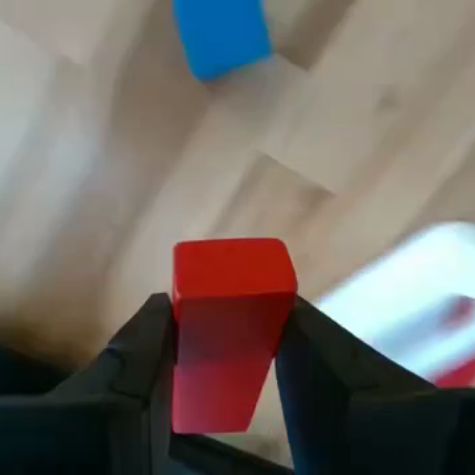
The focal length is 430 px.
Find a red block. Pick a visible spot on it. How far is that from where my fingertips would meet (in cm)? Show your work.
Where the fingertips would meet: pixel (224, 316), depth ≈ 11.0 cm
Red block: pixel (231, 329), depth ≈ 9.3 cm
Forward = object depth - fingertip depth = 9.3 - 11.0 = -1.7 cm
Right of the fingertips ≈ 0.0 cm
Down from the fingertips ≈ 0.0 cm
Total distance = sqrt(forward^2 + right^2 + down^2) = sqrt((-1.7)^2 + 0.0^2 + 0.0^2) = 1.7 cm
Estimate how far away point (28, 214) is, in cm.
22.1
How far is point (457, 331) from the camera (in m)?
0.204
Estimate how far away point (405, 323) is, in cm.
22.9
